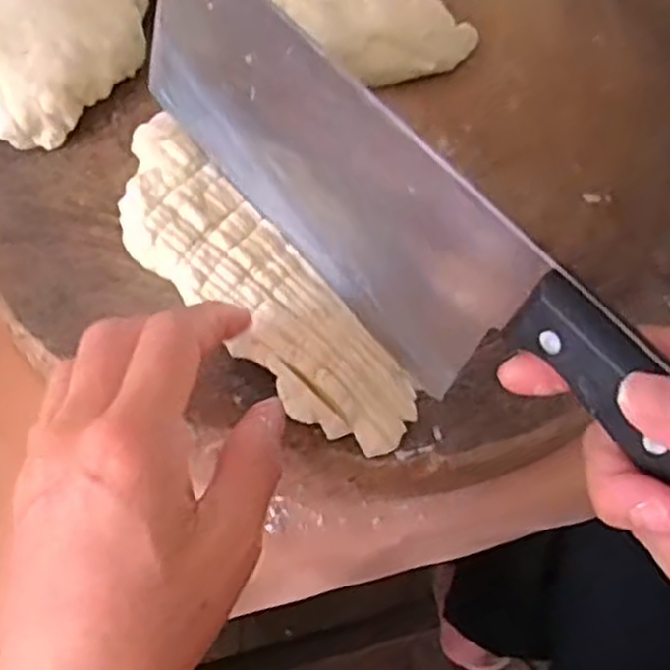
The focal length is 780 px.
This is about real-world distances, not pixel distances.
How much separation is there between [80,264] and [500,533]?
8.89 inches

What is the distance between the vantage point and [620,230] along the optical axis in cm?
36.3

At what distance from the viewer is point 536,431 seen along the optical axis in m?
0.313

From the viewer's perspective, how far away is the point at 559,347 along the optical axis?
240 millimetres

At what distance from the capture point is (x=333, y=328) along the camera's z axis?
311mm

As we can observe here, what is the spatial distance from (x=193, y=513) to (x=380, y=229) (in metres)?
0.126

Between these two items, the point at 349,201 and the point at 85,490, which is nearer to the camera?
the point at 85,490

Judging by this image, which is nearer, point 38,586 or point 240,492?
point 38,586

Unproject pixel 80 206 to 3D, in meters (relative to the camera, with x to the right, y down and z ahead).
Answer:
(-0.113, -0.054, 0.348)

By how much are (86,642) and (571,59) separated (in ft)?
1.151

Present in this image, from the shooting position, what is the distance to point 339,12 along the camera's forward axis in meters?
0.385

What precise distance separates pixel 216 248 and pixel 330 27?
0.124 meters

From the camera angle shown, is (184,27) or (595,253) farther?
(595,253)

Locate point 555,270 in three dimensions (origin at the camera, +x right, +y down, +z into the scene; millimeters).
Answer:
(63, -16, 239)

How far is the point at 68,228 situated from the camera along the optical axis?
341mm

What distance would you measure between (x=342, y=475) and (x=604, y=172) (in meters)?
0.187

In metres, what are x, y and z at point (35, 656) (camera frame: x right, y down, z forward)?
(-0.081, 0.086, 0.193)

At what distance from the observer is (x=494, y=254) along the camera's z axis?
254mm

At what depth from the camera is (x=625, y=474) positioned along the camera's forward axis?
9.20 inches

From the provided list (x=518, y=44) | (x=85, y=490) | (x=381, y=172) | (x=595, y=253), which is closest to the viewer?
(x=85, y=490)

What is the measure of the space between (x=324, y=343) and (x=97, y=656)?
0.154 metres

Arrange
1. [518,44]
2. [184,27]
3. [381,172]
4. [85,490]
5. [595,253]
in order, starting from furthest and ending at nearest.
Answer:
[518,44] → [595,253] → [184,27] → [381,172] → [85,490]

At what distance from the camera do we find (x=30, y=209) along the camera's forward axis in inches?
13.53
